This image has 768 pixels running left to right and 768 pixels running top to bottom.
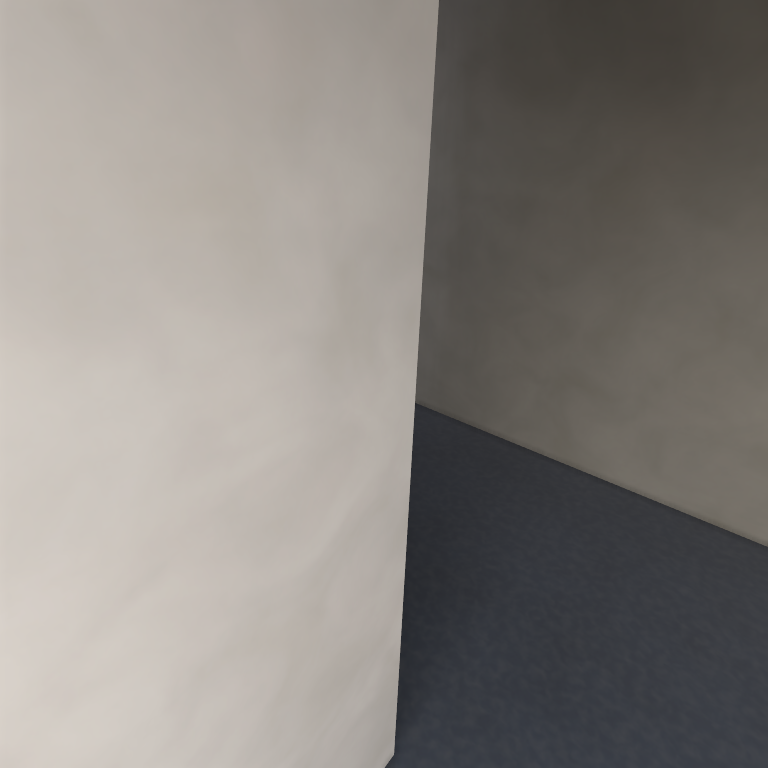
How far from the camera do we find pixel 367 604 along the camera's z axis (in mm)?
1297

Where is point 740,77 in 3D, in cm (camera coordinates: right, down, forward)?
(153.9, -132.4, 220.2)

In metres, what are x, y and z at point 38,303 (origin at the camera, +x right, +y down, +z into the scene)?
(-0.342, -0.080, 0.504)

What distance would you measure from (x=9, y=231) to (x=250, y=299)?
0.288 meters

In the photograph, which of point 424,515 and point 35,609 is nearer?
point 35,609

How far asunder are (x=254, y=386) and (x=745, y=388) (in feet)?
9.031

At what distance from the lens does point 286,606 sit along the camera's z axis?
101.3cm

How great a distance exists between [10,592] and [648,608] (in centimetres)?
265.5

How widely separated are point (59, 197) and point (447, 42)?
3.105m

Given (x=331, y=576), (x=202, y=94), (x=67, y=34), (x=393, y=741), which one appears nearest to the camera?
(x=67, y=34)

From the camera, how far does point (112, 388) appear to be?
0.591 metres

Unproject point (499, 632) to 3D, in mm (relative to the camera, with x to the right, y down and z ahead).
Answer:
(523, 1126, 2311)

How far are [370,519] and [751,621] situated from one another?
7.494 feet

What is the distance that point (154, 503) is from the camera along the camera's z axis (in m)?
0.688

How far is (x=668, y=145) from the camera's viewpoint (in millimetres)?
2449

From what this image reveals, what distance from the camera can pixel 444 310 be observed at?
11.868 feet

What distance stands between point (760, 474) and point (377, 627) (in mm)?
2414

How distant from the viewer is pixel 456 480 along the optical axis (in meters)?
3.261

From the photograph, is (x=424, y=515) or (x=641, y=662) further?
(x=424, y=515)

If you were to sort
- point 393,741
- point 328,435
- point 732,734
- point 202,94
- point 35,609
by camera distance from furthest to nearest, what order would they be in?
point 732,734
point 393,741
point 328,435
point 35,609
point 202,94

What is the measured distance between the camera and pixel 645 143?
98.62 inches

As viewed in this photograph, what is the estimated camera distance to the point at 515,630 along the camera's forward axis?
2322mm

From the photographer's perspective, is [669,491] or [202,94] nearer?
[202,94]
